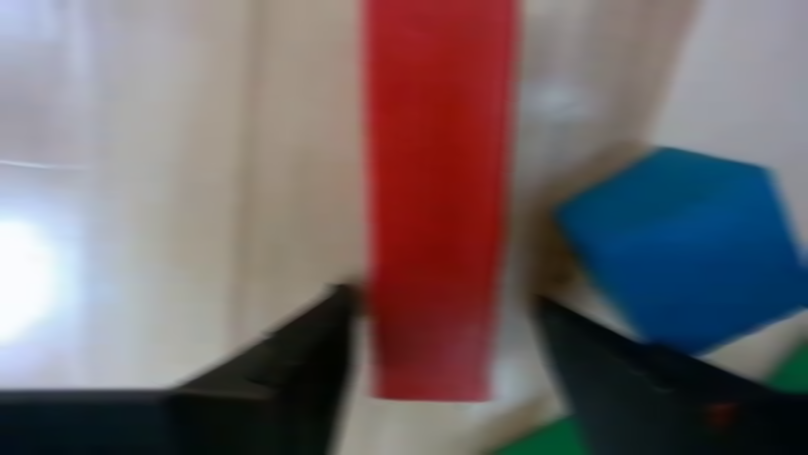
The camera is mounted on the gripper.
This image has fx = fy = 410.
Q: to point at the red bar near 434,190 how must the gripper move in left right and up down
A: left 0.4 cm and up 3.5 cm
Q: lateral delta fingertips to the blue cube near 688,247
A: right 4.0 cm
